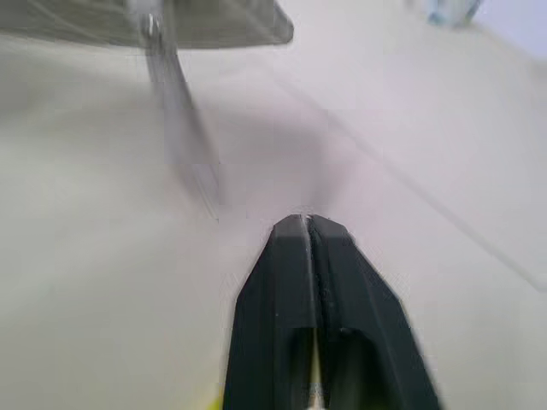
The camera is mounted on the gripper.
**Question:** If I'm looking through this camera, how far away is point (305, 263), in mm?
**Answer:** I'd say 70 millimeters.

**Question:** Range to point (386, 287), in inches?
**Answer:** It's about 2.7 inches away.

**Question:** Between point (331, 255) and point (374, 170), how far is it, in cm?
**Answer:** They're about 19.0 centimeters apart.

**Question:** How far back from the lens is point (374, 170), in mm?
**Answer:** Estimated at 245 millimeters.

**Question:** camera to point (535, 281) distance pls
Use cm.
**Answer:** That's 21.2 centimeters.

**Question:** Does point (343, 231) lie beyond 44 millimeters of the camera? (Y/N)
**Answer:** Y.

